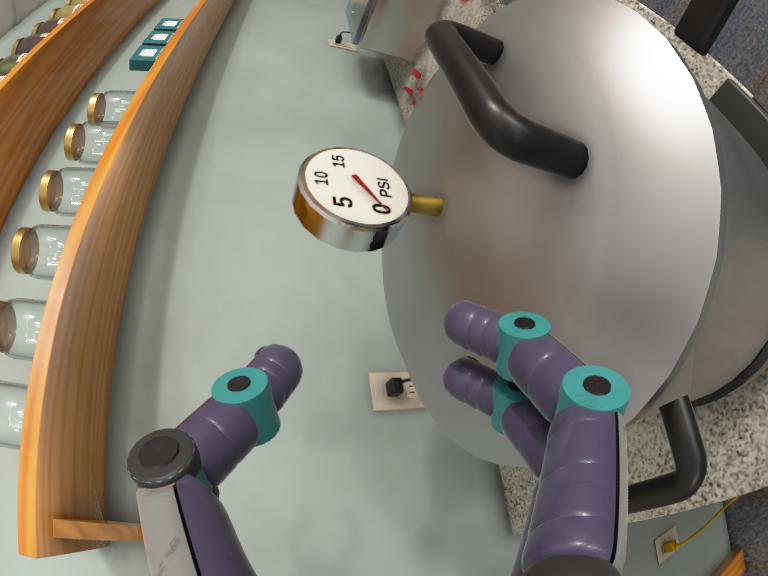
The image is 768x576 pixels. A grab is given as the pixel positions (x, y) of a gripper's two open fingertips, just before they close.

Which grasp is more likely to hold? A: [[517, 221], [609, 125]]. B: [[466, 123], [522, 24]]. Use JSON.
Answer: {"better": "B", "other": "slips"}

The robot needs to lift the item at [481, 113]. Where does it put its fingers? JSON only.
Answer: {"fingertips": [[473, 143], [542, 40]]}

